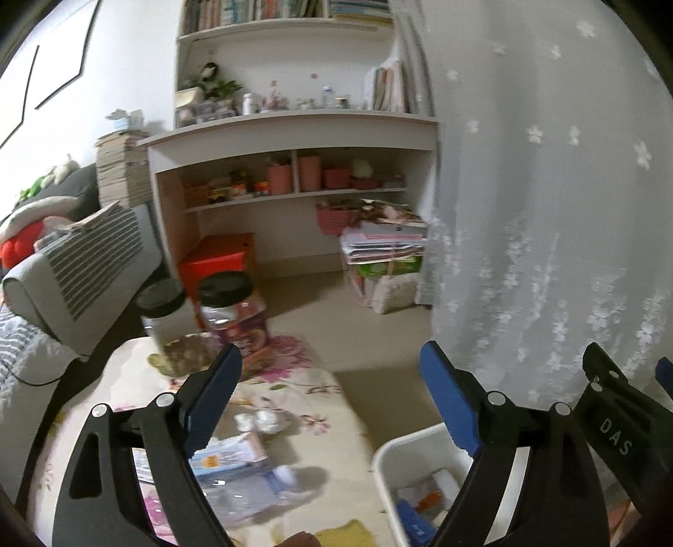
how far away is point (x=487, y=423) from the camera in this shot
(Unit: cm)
About 6.1 centimeters.

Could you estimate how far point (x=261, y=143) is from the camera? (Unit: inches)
About 26.8 inches.

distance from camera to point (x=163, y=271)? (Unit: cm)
About 105.4 centimeters.

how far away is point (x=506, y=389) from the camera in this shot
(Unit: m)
About 0.436 meters.

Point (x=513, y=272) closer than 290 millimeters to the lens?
Nope.

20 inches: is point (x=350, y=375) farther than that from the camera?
Yep.

